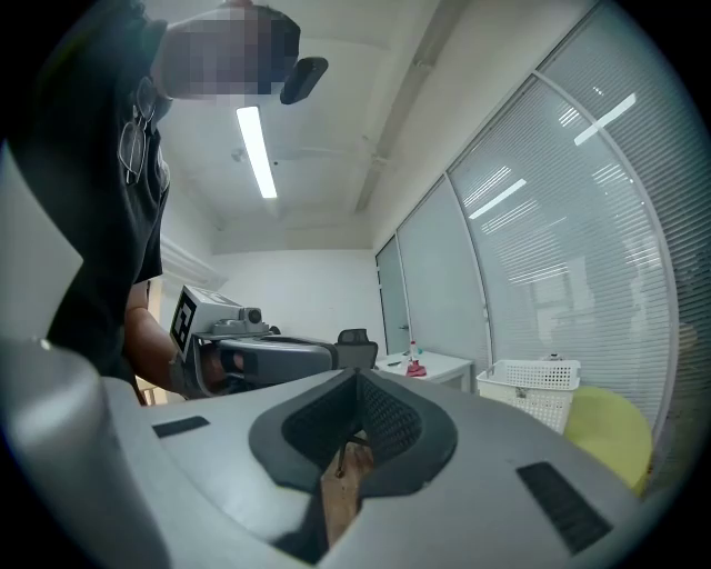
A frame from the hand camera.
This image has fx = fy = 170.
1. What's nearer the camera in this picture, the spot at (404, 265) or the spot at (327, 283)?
spot at (404, 265)
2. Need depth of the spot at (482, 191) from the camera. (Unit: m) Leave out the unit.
0.95
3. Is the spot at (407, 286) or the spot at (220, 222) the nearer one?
spot at (407, 286)
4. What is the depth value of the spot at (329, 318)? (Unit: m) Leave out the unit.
2.75
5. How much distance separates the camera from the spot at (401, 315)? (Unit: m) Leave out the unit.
2.25
